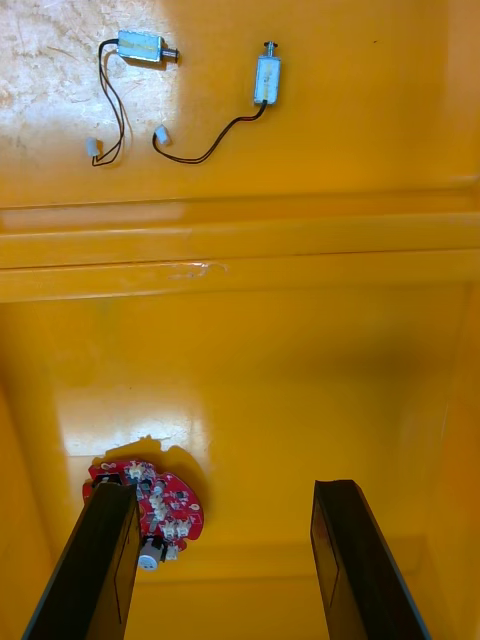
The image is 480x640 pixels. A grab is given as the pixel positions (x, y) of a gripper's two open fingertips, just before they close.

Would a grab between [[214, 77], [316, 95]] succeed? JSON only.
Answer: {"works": true}

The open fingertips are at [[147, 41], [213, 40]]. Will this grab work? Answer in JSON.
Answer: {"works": false, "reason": "misses"}

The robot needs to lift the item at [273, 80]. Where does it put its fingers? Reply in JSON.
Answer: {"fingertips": [[234, 73], [298, 76]]}

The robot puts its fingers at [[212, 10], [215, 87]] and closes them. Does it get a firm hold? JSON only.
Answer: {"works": false, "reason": "misses"}

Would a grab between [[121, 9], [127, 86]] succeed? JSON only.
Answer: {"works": true}

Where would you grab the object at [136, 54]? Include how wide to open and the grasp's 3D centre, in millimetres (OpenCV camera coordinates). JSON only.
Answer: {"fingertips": [[148, 90], [152, 12]], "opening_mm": 34, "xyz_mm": [-39, -127, 192]}

